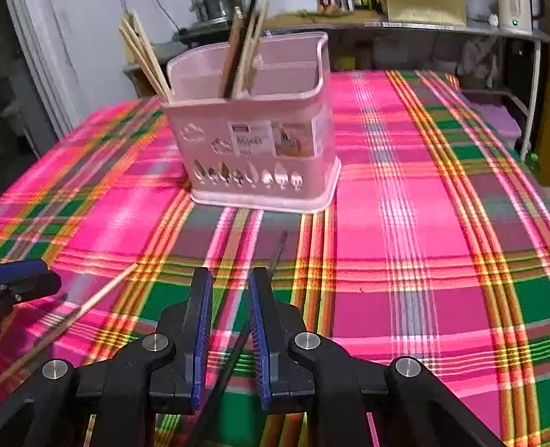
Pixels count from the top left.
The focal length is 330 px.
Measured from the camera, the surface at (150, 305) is 9 in away.
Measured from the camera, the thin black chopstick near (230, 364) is 8 in away.
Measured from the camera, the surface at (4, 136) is 88 in away.
